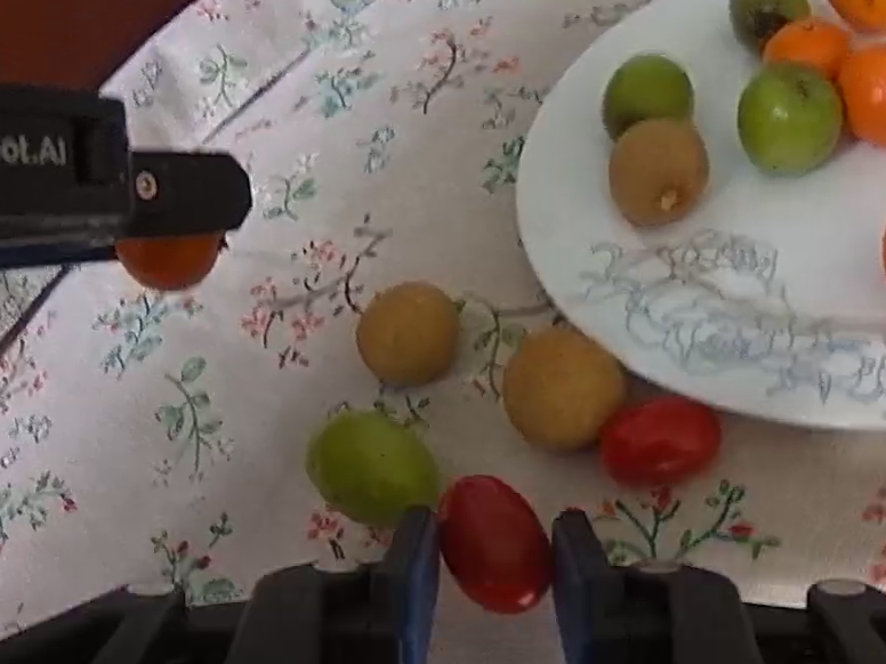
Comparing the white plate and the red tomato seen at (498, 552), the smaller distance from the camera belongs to the red tomato.
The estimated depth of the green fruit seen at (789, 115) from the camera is 21.0 centimetres.
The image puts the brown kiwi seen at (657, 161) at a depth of 22.2 centimetres.
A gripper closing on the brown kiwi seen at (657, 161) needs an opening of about 2.7 centimetres.
